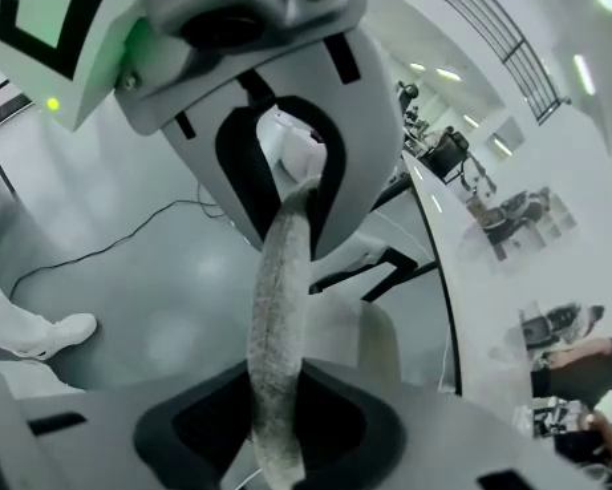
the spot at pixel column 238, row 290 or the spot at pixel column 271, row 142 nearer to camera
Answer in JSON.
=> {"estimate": "spot at pixel column 238, row 290"}
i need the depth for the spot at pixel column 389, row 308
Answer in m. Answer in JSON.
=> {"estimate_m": 1.31}
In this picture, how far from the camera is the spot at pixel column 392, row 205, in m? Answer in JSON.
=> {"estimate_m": 2.22}
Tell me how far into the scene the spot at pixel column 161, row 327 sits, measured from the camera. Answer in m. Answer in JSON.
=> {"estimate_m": 0.61}
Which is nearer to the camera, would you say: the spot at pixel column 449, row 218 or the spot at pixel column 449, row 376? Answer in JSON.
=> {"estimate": "spot at pixel column 449, row 218"}
